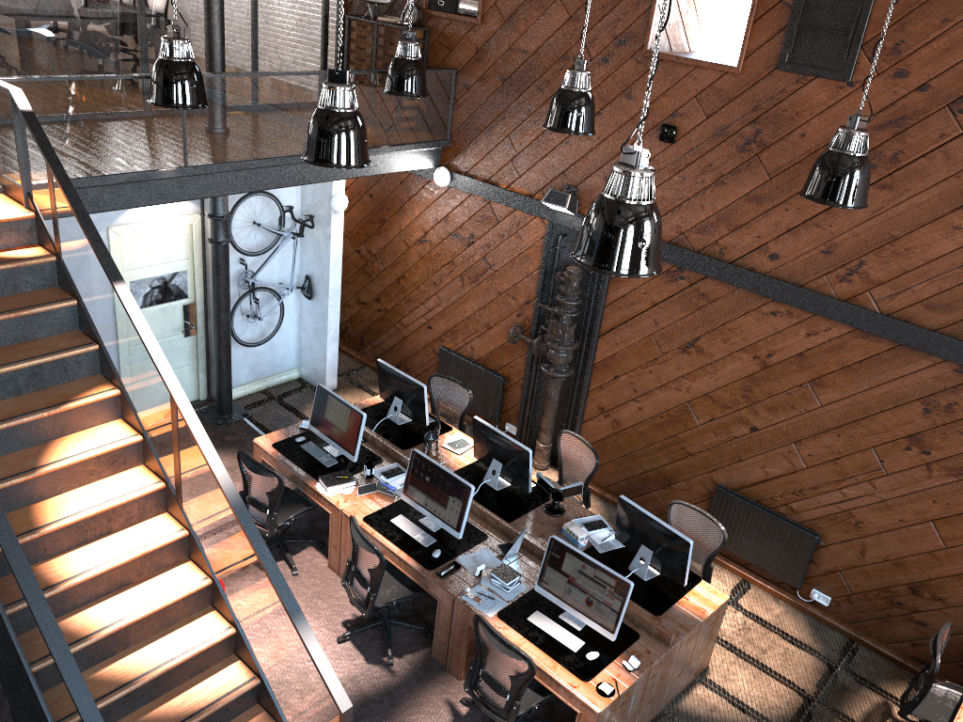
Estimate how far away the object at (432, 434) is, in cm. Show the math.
Endpoints: (437, 416), (434, 457)
Physical size ~ 39.7 cm
Apparent size = sqrt((437 - 434)**2 + (457 - 416)**2) = 41 px
Focal length ~ 830 px
Depth = focal length * physical size / apparent size = 830 * 39.7 / 41 = 803.7 cm
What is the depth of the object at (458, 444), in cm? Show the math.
Endpoints: (448, 436), (470, 449)
Physical size ~ 24.8 cm
Apparent size = sqrt((470 - 448)**2 + (449 - 436)**2) = 26 px
Depth = focal length * physical size / apparent size = 830 * 24.8 / 26 = 791.7 cm
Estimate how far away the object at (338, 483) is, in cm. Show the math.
Endpoints: (316, 486), (356, 481)
Physical size ~ 35.5 cm
Apparent size = sqrt((356 - 316)**2 + (486 - 481)**2) = 40 px
Depth = focal length * physical size / apparent size = 830 * 35.5 / 40 = 736.6 cm
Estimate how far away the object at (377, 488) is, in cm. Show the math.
Endpoints: (357, 489), (396, 489)
Physical size ~ 34.2 cm
Apparent size = 396 - 357 = 39 px
Depth = focal length * physical size / apparent size = 830 * 34.2 / 39 = 727.8 cm
